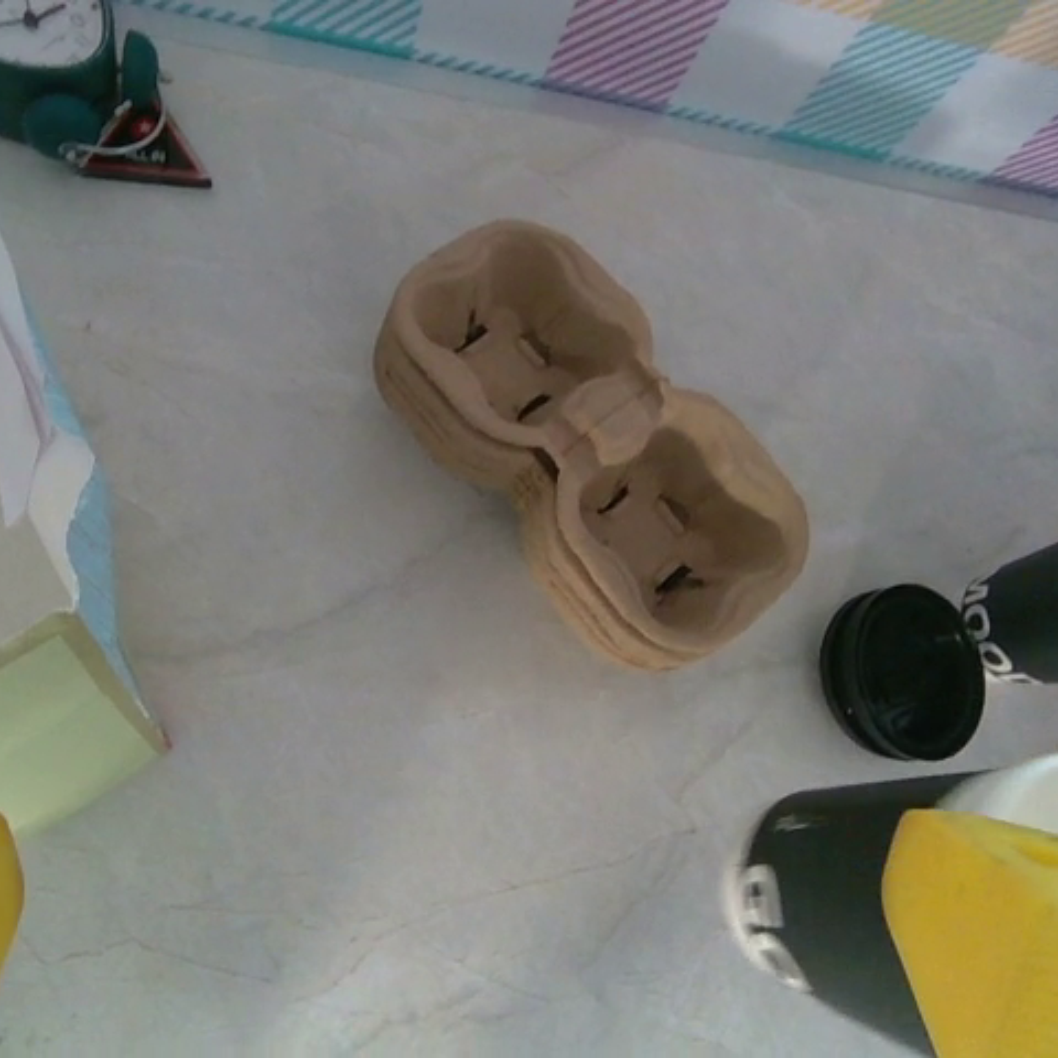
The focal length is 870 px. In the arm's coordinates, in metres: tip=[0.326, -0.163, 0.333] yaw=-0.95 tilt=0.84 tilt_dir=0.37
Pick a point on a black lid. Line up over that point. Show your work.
Black lid: at (900, 668)
Where the gripper would land: (255, 852)
Offset right in the image ≈ 0.327 m
Offset up in the image ≈ 0.089 m
Image right, in the arm's axes = (cos(yaw), sin(yaw)) = (cos(-0.95), sin(-0.95)) = (0.582, -0.813)
Image up, in the arm's axes = (-sin(yaw), cos(yaw)) = (0.813, 0.582)
Move = offset right · image right + offset up · image up = 0.327 · (0.582, -0.813) + 0.089 · (0.813, 0.582) = (0.263, -0.214) m
Target = tip + move = (0.326, -0.163) + (0.263, -0.214) = (0.589, -0.377) m
Length of the move = √(0.263² + (-0.214)²) = 0.339 m
Lined up to begin with (within 0.02 m)? 0.339 ≥ 0.02, so no
